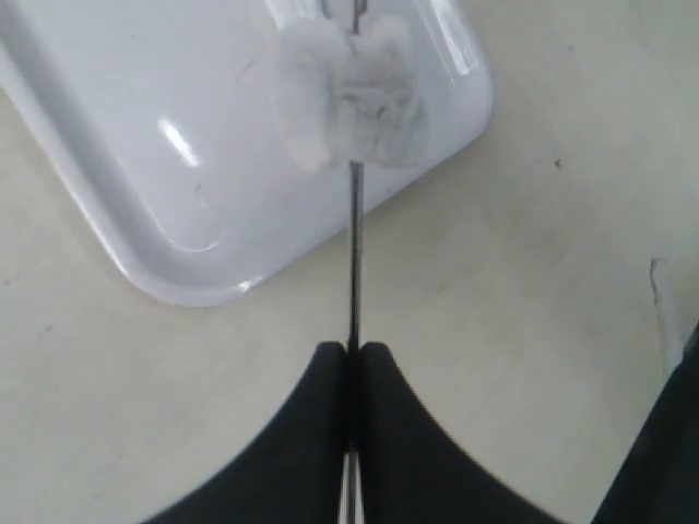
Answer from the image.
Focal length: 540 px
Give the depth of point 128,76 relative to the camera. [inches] 7.5
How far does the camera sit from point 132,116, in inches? 7.5
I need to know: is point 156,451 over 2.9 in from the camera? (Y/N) Y
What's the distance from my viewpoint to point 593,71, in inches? 13.2
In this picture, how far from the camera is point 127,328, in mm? 181
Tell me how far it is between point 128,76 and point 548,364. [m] 0.240
